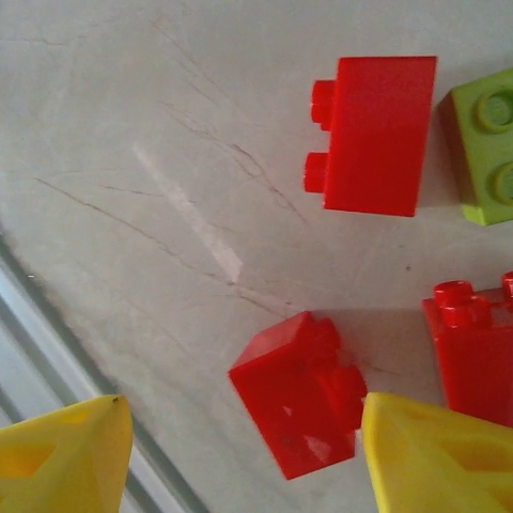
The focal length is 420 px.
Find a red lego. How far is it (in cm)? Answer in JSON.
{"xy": [301, 395], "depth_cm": 10.8}
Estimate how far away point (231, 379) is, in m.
0.111
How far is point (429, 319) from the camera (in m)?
0.103
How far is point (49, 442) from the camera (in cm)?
7.0
